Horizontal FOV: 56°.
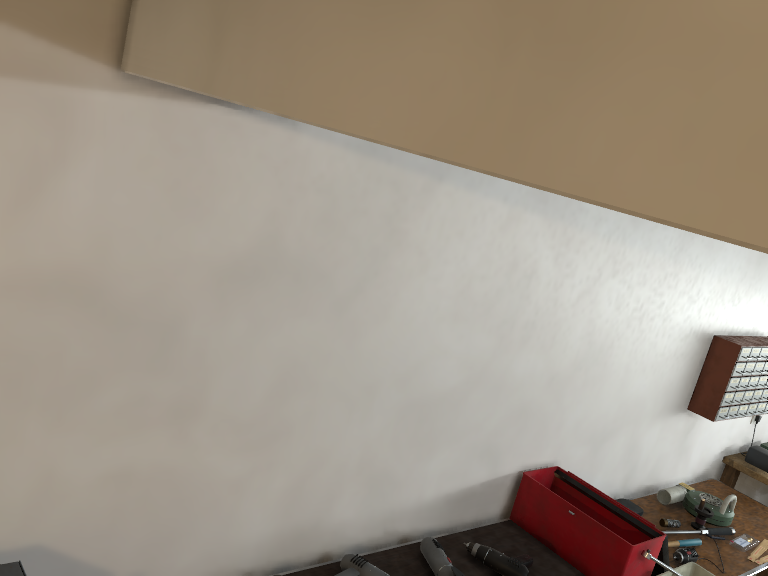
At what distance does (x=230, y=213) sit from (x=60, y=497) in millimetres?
807

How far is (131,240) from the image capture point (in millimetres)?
1665

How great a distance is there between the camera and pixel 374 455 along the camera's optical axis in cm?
241.5

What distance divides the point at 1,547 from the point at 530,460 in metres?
2.013

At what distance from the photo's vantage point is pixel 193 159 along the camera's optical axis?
1.694 metres

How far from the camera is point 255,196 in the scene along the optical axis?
1.827 m

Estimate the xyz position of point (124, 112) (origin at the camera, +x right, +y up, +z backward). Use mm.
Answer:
(-562, 380, -1564)

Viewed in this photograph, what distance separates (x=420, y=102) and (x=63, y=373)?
122.4cm

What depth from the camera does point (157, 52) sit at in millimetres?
1385

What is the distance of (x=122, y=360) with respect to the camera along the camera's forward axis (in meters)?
1.746

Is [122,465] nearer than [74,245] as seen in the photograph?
No

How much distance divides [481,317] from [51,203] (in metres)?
1.473

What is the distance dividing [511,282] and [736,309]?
1.867 meters

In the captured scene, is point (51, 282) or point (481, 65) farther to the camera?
point (51, 282)

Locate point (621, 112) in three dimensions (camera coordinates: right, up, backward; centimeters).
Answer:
(20.5, 15.1, -62.2)

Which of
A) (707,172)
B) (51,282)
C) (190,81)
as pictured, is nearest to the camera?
(707,172)

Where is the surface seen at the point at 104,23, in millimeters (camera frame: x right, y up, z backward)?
(-574, 543, -1483)

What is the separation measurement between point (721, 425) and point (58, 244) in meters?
3.827

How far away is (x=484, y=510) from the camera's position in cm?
293.1

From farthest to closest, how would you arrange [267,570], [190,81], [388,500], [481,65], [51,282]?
[388,500] > [267,570] > [51,282] > [190,81] > [481,65]

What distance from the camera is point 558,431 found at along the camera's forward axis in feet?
10.132

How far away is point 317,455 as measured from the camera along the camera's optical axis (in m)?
2.252
